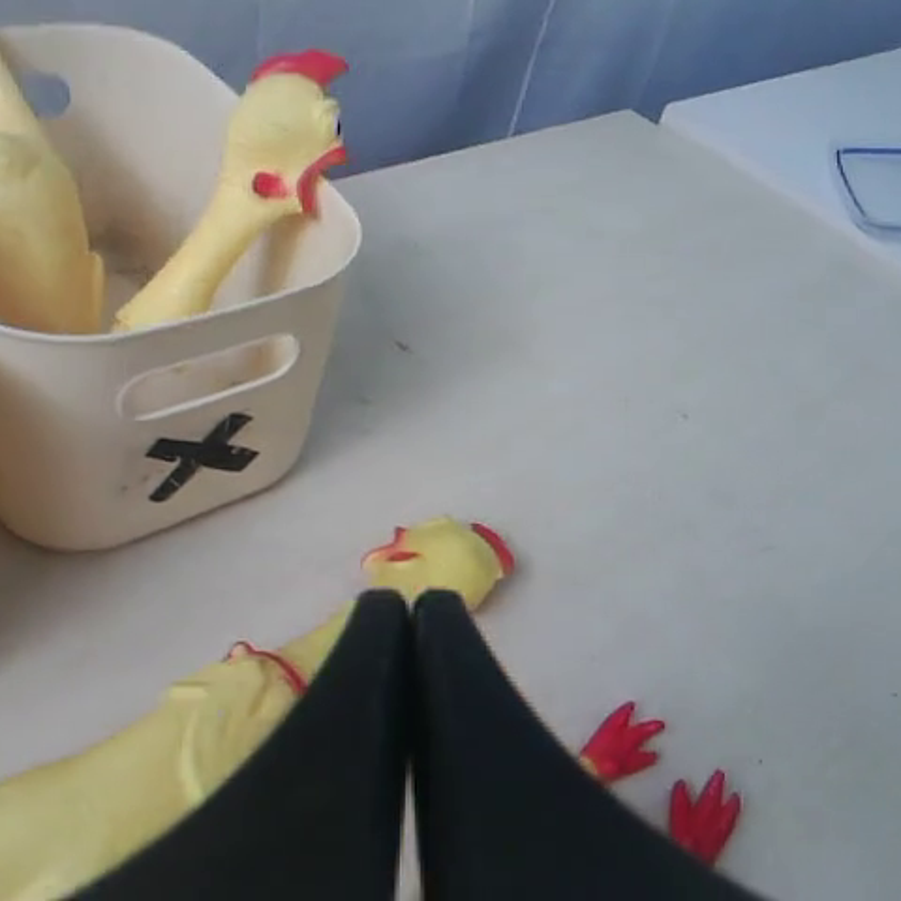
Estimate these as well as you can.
- Compute the lateral displacement of the yellow rubber chicken @ [44, 834] from the center of the fingertips. [inches]
- left by 3.9 inches
- Is the yellow rubber chicken @ [44, 834] higher or lower than the gripper's aim point in the wrist camera, and by what distance? [inches]
- down by 5.0 inches
- How far in front of the end effector tip, along its axis, is the yellow rubber chicken @ [44, 834]? [inches]
- 3.9 inches
